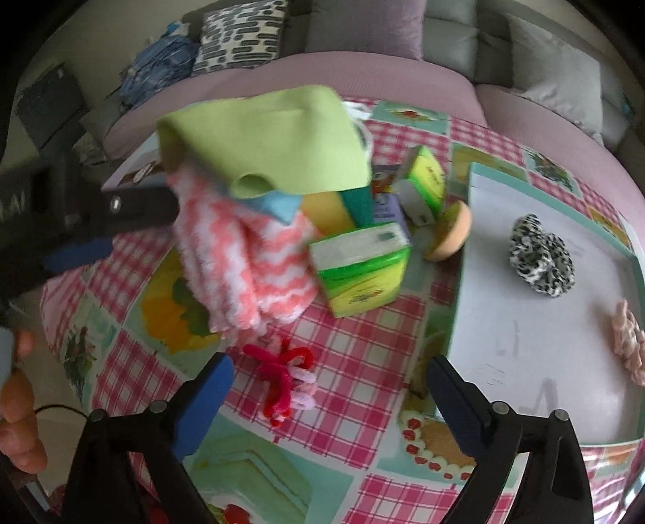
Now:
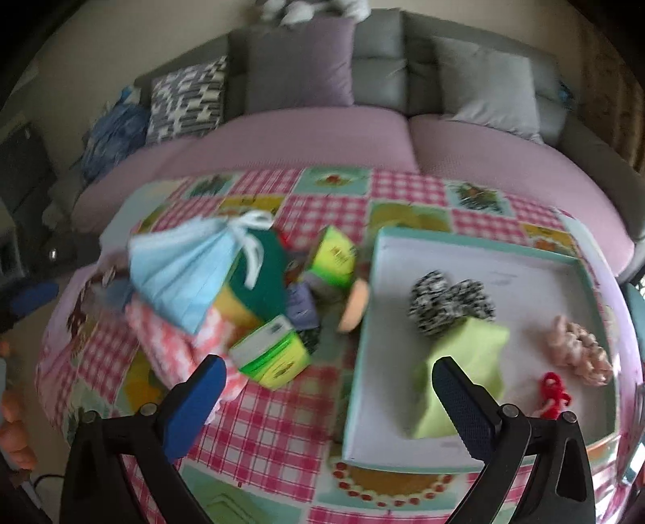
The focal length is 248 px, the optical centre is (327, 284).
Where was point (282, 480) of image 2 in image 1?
[336, 437]
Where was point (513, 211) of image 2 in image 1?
[581, 193]
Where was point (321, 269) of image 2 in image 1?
[418, 181]
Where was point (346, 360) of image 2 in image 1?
[433, 292]
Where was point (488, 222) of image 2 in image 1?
[561, 194]
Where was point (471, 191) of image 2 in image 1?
[545, 162]
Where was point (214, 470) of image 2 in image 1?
[243, 417]
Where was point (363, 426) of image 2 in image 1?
hidden
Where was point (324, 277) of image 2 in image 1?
[421, 191]
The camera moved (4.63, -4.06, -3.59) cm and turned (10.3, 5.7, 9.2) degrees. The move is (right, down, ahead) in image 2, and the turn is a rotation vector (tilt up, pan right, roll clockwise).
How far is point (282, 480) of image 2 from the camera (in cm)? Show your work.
Match in image 1: (336, 437)
Lens distortion: too large to triangulate
Depth ≈ 15.1 cm
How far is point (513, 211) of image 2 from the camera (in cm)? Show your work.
Match in image 1: (581, 193)
Lens distortion: too large to triangulate
Depth ≈ 30.9 cm
